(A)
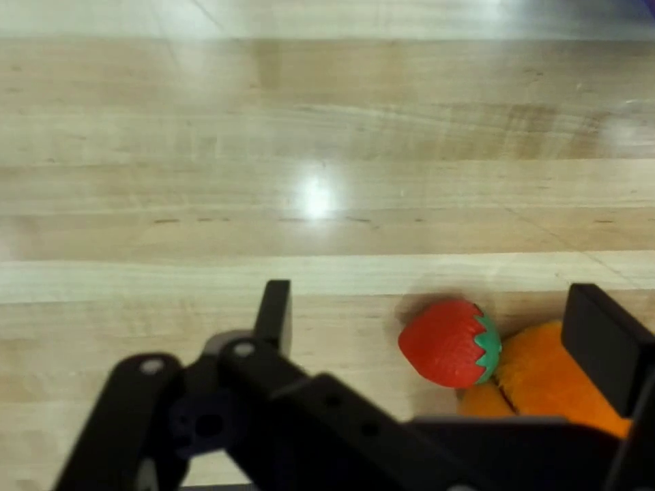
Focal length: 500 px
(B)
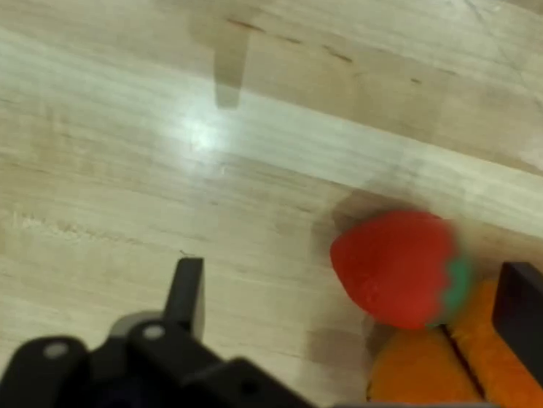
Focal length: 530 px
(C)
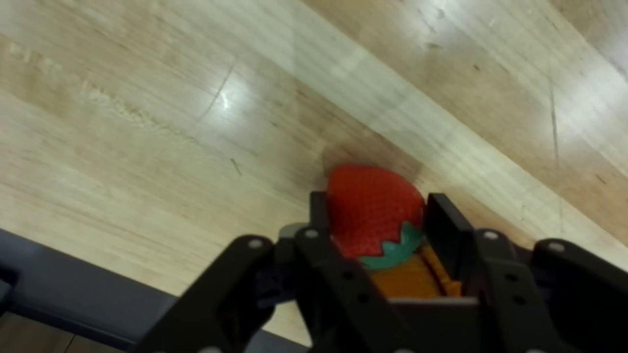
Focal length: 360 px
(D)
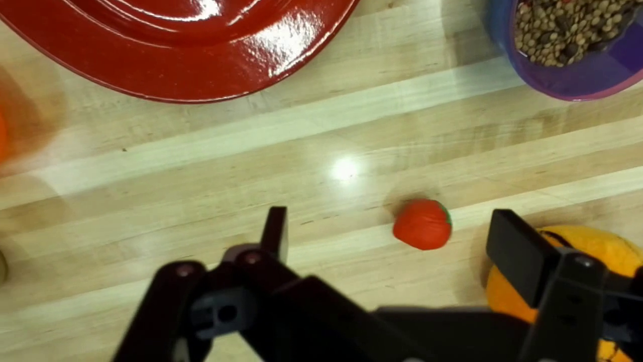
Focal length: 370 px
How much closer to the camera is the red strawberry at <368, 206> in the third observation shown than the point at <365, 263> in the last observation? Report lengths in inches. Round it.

9 in

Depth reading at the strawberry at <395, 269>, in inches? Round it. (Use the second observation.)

8 in

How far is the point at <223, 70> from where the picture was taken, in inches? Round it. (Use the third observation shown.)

6 in

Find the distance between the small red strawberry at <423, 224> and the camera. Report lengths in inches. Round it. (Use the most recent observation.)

12 in

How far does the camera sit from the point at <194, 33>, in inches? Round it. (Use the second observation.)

7 in

